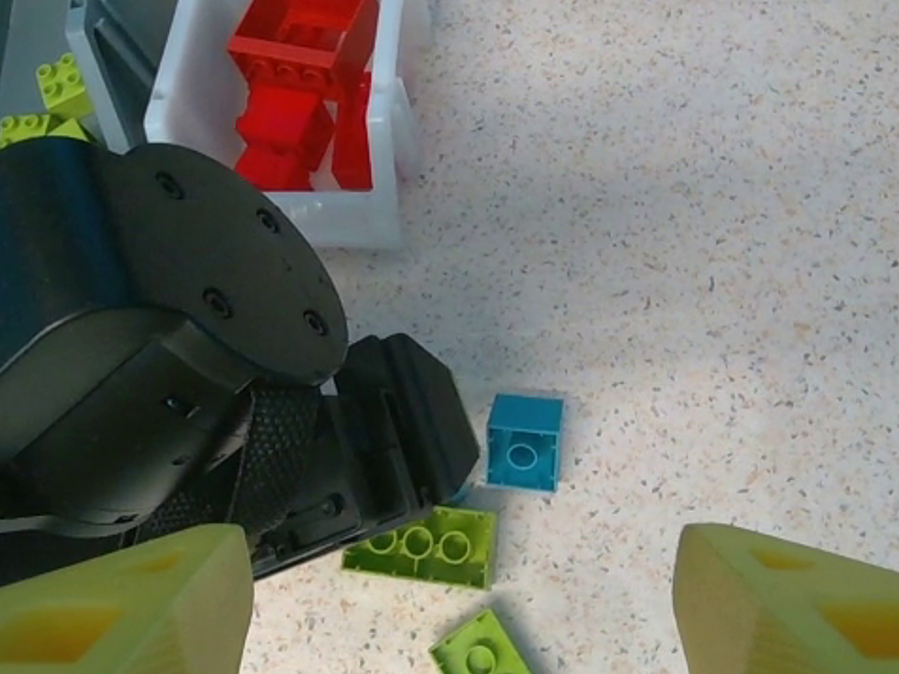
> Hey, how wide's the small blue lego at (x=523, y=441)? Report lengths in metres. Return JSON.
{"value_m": 0.032}
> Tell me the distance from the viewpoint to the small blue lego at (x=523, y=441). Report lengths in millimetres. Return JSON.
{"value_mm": 322}
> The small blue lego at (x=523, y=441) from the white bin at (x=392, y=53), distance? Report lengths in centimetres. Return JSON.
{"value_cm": 18.8}
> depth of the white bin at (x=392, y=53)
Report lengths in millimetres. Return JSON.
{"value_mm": 347}
